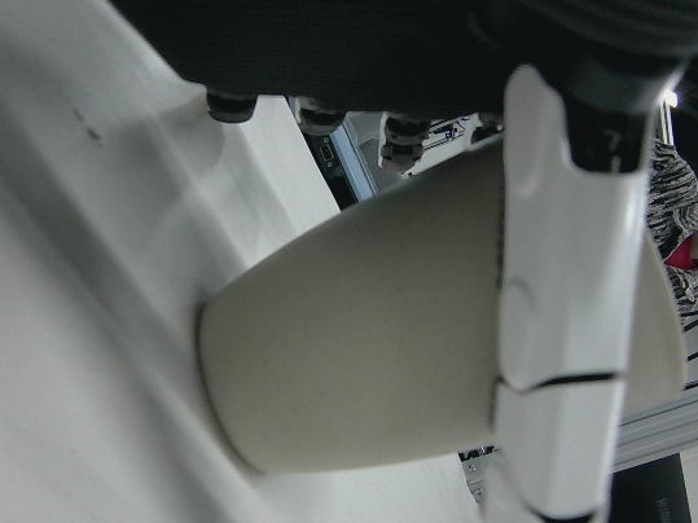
Checking the spot at (341,455) against the spot at (262,1), the one with less depth is the spot at (262,1).
The camera depth at the spot at (276,330) is 132 mm.
The spot at (622,132) has a depth from the camera of 70 mm.
The depth of the spot at (61,495) is 92 mm.
The estimated depth of the spot at (382,395) from the camera is 122 mm.
